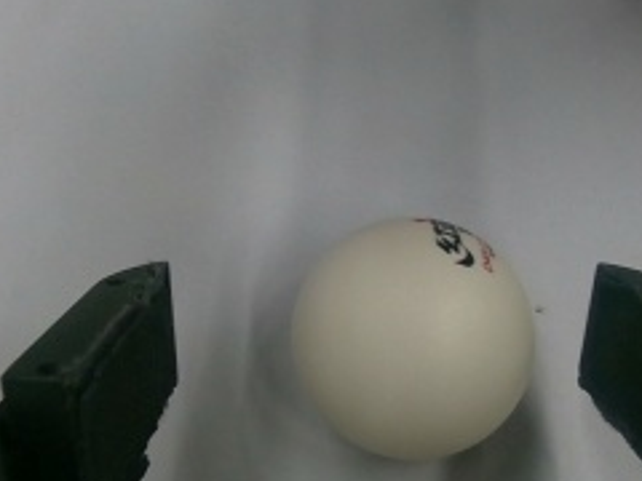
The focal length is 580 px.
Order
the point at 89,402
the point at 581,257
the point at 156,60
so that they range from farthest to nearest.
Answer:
the point at 156,60, the point at 581,257, the point at 89,402

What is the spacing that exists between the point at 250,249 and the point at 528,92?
0.08 meters

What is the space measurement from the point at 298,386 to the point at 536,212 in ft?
0.22

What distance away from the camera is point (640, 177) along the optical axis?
0.14 metres

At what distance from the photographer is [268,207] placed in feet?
0.44

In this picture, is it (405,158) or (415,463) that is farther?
(405,158)

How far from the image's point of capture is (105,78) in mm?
148

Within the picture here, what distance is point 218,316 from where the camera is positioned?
0.401 feet

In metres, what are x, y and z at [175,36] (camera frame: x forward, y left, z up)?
(0.154, 0.038, 0.053)

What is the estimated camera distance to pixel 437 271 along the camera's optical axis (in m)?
0.09

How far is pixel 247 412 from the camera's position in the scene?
114 millimetres

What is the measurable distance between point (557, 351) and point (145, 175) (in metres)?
0.10

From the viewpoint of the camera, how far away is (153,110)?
0.14m

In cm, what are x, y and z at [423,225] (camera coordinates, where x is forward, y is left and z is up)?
(9.1, -1.6, 0.2)

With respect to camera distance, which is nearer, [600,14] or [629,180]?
[629,180]

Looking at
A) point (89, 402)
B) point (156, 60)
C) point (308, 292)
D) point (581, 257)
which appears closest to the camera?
point (89, 402)

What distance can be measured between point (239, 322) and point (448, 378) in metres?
0.05

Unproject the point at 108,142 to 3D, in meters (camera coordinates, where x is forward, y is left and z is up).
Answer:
(0.140, 0.051, 0.023)

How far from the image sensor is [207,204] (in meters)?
0.13

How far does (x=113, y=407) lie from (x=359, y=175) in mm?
83

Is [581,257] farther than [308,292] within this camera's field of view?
Yes

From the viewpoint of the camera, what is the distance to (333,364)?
0.287ft

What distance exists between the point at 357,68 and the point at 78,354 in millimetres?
108
